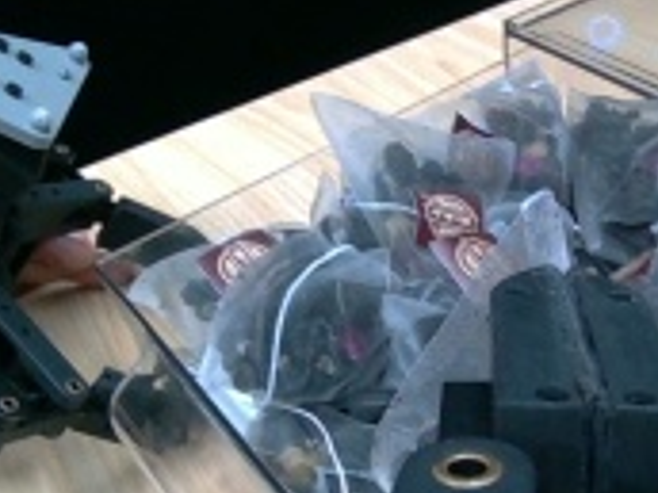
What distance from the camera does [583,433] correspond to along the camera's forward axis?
7.8 cm

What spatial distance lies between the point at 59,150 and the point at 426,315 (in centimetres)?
21.6

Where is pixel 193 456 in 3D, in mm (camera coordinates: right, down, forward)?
(-43, 69, 280)

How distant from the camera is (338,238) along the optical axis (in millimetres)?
222

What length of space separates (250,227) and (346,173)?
0.115ft

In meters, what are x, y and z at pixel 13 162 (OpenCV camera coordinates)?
(-0.089, -0.023, 0.265)

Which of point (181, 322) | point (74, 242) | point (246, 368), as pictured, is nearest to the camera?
point (246, 368)

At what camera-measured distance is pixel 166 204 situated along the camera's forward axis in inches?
16.69

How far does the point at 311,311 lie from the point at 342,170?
4.2cm

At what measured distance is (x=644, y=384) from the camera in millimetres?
81

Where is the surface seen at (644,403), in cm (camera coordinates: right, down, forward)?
(3.1, 1.6, 7.8)

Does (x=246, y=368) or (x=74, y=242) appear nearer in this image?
(x=246, y=368)

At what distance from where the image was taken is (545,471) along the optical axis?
79mm

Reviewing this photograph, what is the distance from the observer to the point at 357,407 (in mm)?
205

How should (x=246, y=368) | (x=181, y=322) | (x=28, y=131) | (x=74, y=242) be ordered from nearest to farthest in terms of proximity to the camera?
(x=246, y=368), (x=181, y=322), (x=28, y=131), (x=74, y=242)

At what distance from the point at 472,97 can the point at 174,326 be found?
10.7 centimetres

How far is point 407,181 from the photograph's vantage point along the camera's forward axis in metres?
0.225

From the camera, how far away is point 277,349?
202 mm

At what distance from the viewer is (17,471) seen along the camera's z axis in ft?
1.015

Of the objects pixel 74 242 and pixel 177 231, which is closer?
pixel 177 231

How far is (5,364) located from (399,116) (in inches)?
5.56

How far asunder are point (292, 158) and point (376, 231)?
23.5cm
